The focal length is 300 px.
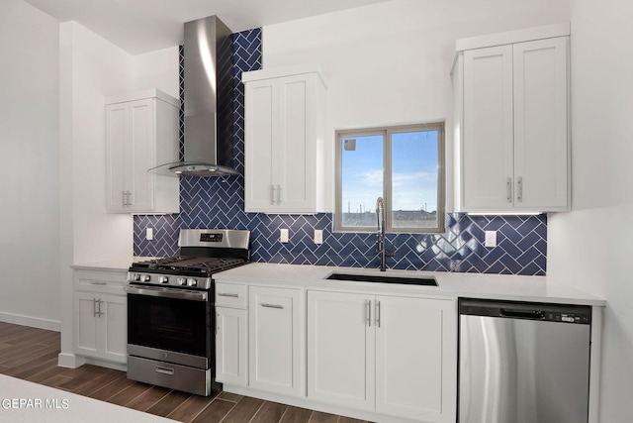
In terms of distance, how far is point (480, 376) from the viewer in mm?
1844

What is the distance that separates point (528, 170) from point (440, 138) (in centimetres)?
77

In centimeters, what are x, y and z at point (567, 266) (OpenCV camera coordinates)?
(169, 37, 205)

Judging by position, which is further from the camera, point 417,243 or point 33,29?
point 33,29

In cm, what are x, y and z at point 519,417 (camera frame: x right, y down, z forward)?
(119, 121, 178)

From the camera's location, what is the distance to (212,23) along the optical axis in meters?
2.85

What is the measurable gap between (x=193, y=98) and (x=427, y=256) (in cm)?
260

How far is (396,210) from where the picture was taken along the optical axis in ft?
8.96

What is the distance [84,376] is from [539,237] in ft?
13.1

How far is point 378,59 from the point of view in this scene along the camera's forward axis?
2666mm

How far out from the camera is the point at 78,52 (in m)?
2.98

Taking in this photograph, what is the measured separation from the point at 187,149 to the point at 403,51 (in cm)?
216

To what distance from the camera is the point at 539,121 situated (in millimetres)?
2018

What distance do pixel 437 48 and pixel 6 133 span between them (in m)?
5.37

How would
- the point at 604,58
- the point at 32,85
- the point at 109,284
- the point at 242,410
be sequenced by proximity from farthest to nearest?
1. the point at 32,85
2. the point at 109,284
3. the point at 242,410
4. the point at 604,58

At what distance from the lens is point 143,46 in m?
3.35

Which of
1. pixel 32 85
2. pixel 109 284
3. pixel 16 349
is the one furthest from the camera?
pixel 32 85

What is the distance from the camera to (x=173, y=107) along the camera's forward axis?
324 cm

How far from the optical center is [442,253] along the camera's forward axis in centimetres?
250

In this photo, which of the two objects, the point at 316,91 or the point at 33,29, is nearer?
the point at 316,91

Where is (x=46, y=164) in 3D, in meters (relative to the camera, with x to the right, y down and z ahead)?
(-3.37, -0.58, 3.81)

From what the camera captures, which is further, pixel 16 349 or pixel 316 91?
pixel 16 349

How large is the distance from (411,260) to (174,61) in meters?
3.26
